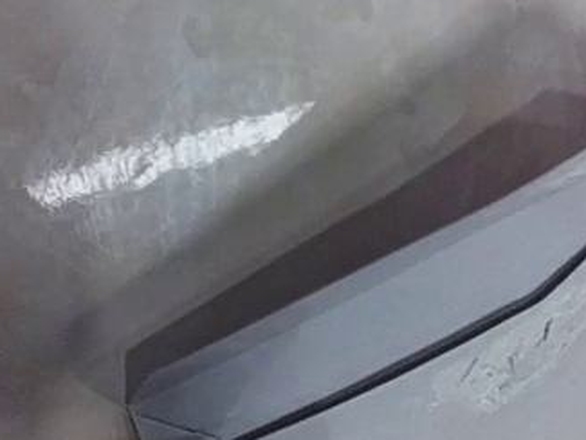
Along the viewing direction, how far away is the envelope near column 502, row 336? Answer: 15.4 centimeters.
For this photo, is the point at column 119, row 224 or the point at column 545, row 435 closer to the camera? Answer: The point at column 119, row 224.
The point at column 199, row 119 and the point at column 375, row 168: which of them is farther from the lens? Answer: The point at column 375, row 168.
What is the Euclidean distance between the point at column 199, row 119 and the envelope near column 502, row 336? Answer: 10.0 centimeters.
What's the depth to the point at column 329, row 45? Answer: 10.4 centimeters.
How far is the point at column 247, row 98 from me, looking through this camera? Answer: 9.8 centimeters.
Determine whether the point at column 267, row 199 is positioned at a distance of less than 4 centimeters from the camera. Reply YES or NO. Answer: NO.
